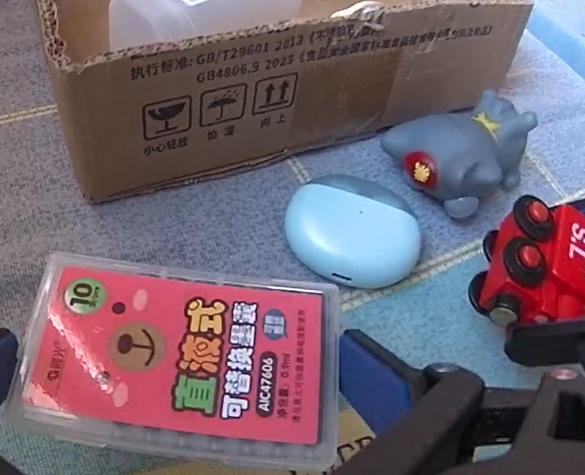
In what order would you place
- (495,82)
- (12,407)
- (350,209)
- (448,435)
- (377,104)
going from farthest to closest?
1. (495,82)
2. (377,104)
3. (350,209)
4. (12,407)
5. (448,435)

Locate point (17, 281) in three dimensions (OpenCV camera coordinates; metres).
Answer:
(-0.109, 0.019, 0.202)

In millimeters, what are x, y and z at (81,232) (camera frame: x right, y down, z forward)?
(-91, -2, 227)

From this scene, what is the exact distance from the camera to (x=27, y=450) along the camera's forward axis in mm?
168

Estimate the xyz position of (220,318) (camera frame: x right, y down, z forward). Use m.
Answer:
(-0.020, 0.022, 0.152)

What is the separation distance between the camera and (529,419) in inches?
3.31

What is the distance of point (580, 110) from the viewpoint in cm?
35.9

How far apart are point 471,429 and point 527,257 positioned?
106 mm

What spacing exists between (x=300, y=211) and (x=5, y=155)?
0.148 m

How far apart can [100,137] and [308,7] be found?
0.631ft

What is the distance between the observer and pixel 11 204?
0.228 m

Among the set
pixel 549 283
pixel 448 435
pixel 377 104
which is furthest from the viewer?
pixel 377 104

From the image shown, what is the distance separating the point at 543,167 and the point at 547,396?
254mm

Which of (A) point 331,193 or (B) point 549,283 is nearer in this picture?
(B) point 549,283

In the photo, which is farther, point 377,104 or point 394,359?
point 377,104

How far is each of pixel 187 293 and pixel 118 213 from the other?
0.099 metres

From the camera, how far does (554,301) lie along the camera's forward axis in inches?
7.01

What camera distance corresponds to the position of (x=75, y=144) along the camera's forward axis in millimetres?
204

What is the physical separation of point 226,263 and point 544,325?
0.425 feet

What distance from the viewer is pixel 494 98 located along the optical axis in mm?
268

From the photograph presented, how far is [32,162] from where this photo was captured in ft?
0.802

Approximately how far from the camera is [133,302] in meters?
0.149

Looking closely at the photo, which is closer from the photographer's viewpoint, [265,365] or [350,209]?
[265,365]
